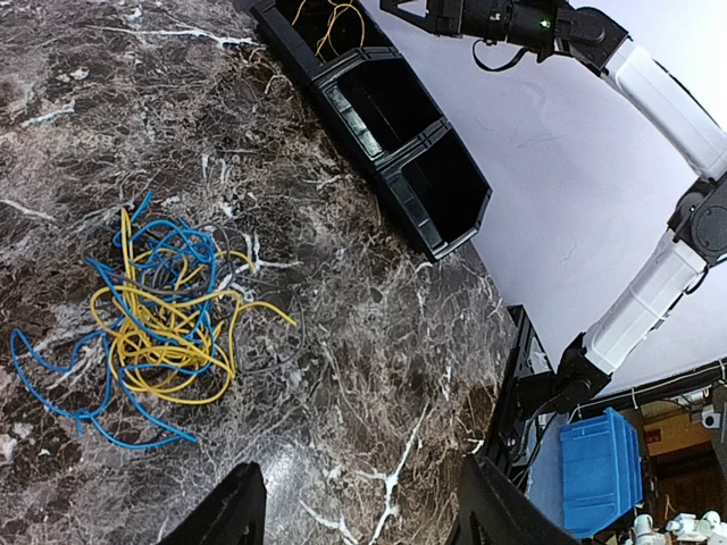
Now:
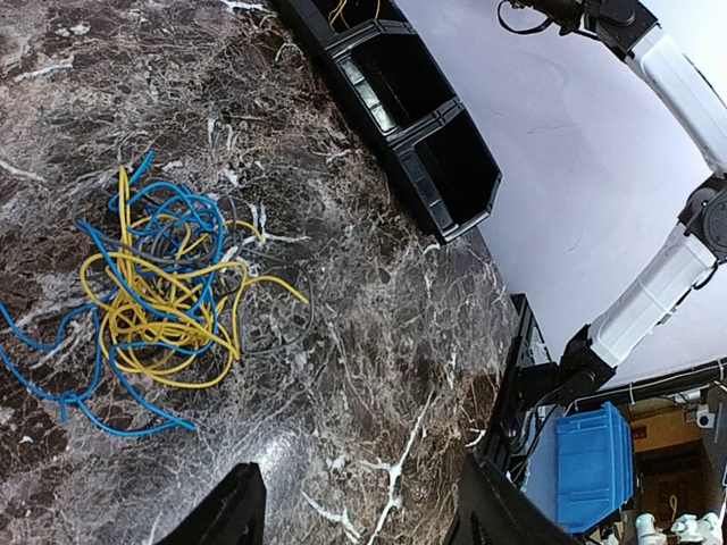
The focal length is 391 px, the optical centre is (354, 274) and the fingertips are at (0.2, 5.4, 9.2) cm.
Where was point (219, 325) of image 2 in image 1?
[218, 347]
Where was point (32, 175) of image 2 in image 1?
[42, 214]
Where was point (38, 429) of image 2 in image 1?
[54, 443]
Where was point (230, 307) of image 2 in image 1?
[226, 330]
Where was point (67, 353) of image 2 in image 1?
[80, 375]
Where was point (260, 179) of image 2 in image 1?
[253, 210]
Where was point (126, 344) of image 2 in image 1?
[133, 366]
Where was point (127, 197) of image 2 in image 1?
[129, 234]
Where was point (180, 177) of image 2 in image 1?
[177, 212]
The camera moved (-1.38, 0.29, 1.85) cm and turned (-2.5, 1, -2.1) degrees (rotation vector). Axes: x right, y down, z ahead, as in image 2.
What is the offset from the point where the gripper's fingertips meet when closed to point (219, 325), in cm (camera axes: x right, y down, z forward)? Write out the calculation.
Match in image 1: (218, 347)
Lens distortion: too large to triangulate
Depth ≈ 20.8 cm
Right of the camera ≈ -7.5 cm
Down from the camera ≈ 2.8 cm
Offset = (right, down, depth) − fingertips = (-7.5, 2.8, 20.8) − (0.2, 5.4, 9.2) = (-7.7, -2.6, 11.6) cm
Would the fingertips close on that exact spot? no
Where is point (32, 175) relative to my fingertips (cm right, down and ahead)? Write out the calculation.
Match in image 1: (42, 214)
Lens distortion: too large to triangulate
Depth ≈ 15.5 cm
Right of the camera ≈ -17.3 cm
Down from the camera ≈ -5.3 cm
Offset = (right, down, depth) − fingertips = (-17.3, -5.3, 15.5) − (0.2, 5.4, 9.2) = (-17.5, -10.7, 6.3) cm
Would the fingertips close on that exact spot? no
